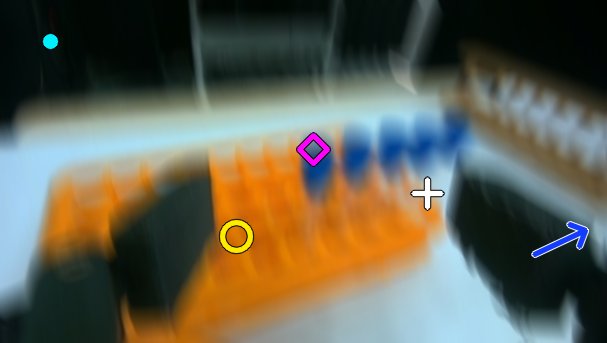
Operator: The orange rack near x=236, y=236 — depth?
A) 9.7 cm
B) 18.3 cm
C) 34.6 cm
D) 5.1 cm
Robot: B
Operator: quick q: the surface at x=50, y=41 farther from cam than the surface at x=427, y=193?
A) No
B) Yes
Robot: B
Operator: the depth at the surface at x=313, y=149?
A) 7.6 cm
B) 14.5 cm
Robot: B
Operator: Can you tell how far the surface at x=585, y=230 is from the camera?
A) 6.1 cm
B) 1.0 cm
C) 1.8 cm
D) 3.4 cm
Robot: A
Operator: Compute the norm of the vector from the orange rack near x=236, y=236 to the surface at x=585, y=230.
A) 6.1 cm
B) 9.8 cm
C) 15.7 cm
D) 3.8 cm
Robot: C
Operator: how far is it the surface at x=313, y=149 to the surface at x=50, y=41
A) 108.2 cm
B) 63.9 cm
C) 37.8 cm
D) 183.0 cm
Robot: D
